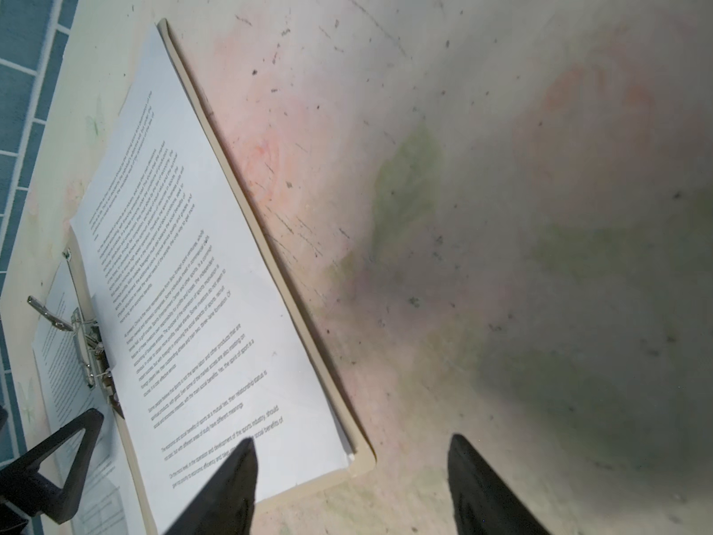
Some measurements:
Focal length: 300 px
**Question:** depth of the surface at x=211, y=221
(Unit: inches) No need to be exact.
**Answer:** Approximately 7 in.

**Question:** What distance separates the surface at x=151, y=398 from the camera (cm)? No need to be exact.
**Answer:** Roughly 24 cm.

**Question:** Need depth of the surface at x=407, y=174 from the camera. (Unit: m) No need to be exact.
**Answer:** It's 0.12 m away.

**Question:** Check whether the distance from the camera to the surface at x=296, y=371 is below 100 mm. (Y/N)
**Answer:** N

